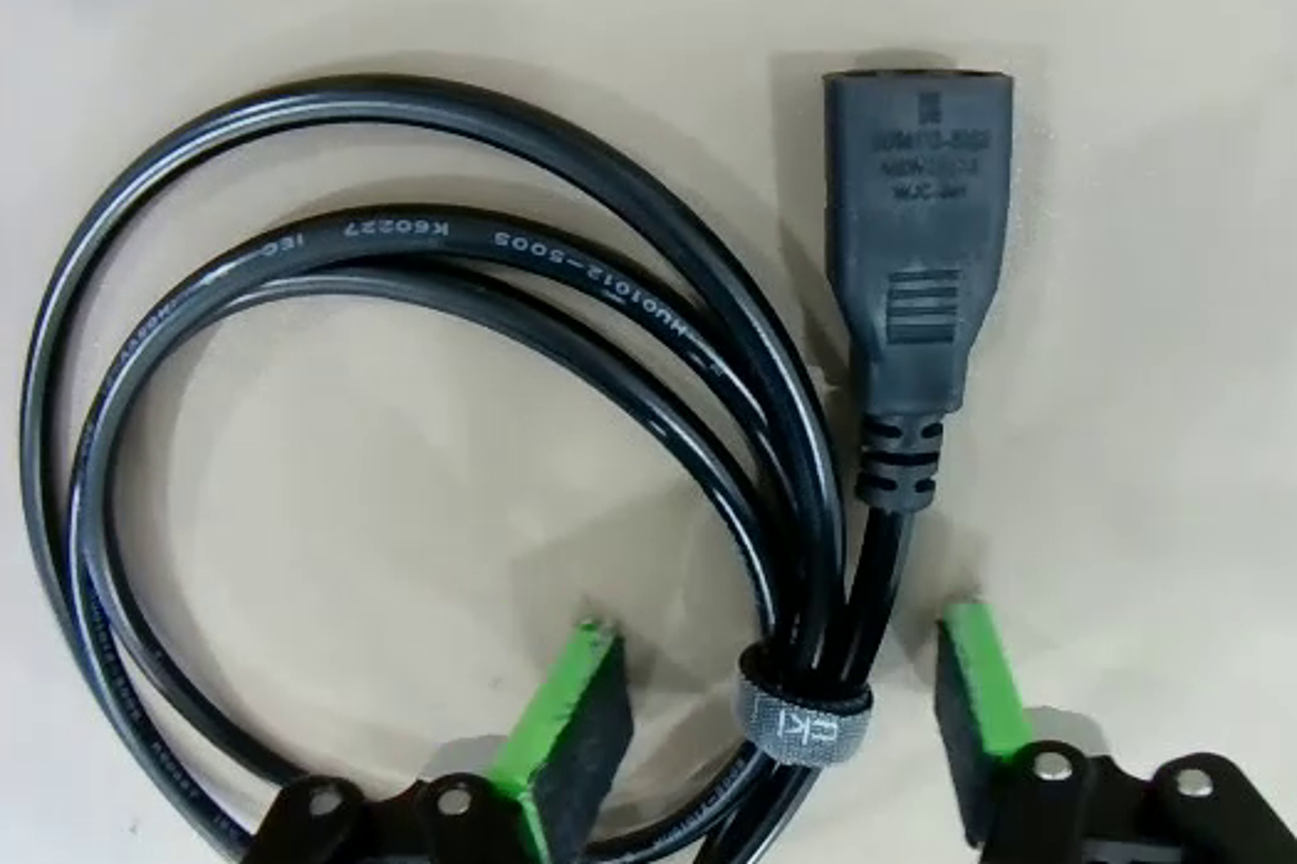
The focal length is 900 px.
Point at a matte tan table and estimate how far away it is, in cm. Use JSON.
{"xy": [1280, 308], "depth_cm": 13.4}
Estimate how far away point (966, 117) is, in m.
0.103
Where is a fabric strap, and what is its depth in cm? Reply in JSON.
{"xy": [803, 716], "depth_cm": 13.1}
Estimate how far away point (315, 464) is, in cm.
12.9
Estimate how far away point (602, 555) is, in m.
0.140
